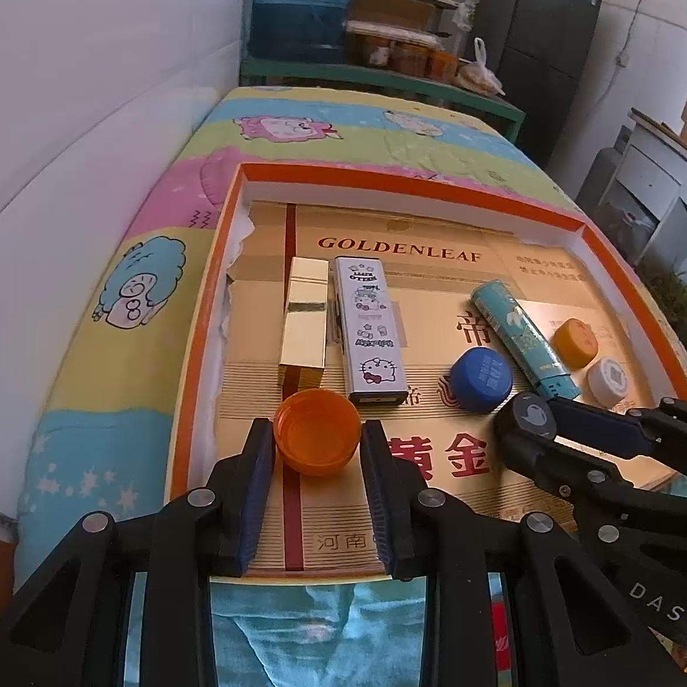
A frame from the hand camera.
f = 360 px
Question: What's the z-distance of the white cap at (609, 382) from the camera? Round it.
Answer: Close to 0.16 m.

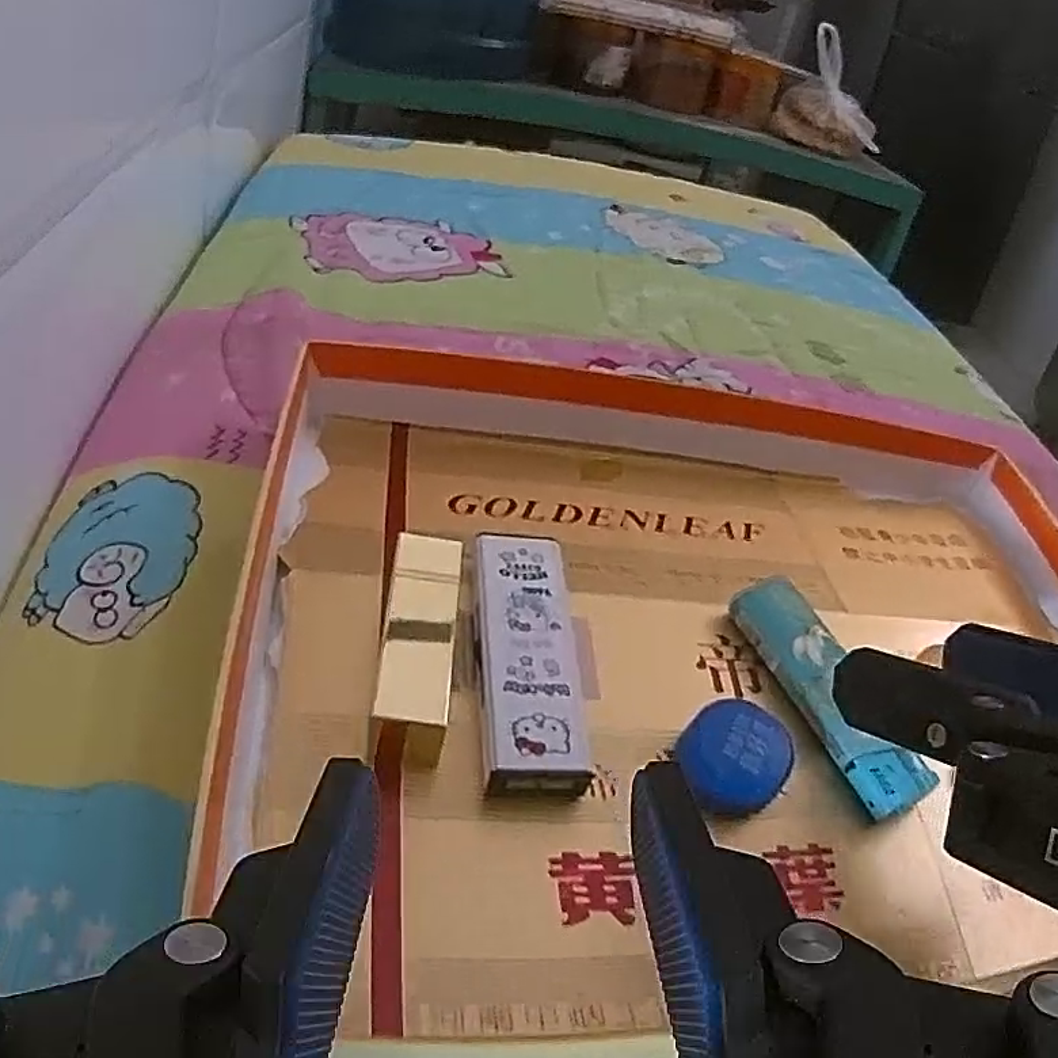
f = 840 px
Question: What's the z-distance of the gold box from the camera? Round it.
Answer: Close to 0.20 m.

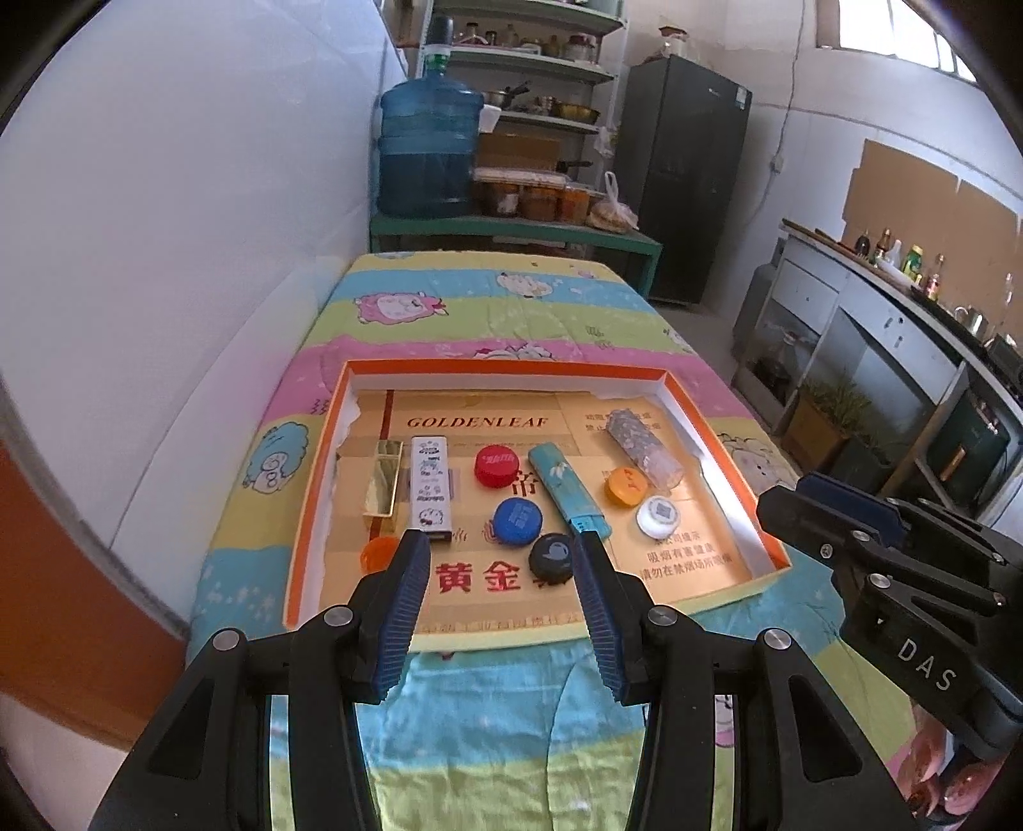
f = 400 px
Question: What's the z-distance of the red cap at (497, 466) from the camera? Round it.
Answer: Close to 0.27 m.

